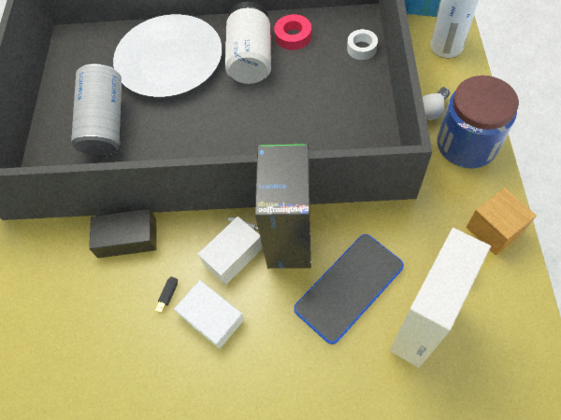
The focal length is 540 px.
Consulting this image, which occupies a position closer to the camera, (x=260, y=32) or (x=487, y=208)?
(x=487, y=208)

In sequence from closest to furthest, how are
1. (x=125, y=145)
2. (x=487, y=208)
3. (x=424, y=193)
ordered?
(x=487, y=208) → (x=424, y=193) → (x=125, y=145)

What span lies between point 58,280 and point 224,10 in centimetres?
53.4

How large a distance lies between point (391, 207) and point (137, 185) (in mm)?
348

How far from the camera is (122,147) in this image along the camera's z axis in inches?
32.66

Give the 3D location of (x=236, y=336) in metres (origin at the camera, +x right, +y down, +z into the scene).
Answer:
(-0.057, 0.161, 0.686)

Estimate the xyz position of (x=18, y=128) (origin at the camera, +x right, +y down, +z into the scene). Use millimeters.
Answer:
(-401, -125, 822)

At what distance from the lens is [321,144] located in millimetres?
810

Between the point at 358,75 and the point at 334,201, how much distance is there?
0.237 m

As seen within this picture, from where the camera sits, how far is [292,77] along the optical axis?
0.873 meters

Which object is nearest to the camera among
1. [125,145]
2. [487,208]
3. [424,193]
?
[487,208]

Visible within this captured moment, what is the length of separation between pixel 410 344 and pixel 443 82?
45.0cm

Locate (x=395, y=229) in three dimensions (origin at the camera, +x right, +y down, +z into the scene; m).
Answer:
(0.158, 0.026, 0.741)

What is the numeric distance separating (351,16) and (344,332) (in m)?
0.553

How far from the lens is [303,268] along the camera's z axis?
723mm

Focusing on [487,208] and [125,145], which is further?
[125,145]

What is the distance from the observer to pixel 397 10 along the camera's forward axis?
2.526ft

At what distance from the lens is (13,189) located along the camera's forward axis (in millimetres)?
708

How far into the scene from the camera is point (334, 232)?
744mm

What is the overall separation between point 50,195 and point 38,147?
153 mm

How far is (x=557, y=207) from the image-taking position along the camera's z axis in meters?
1.776

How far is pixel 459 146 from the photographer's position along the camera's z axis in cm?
73.7
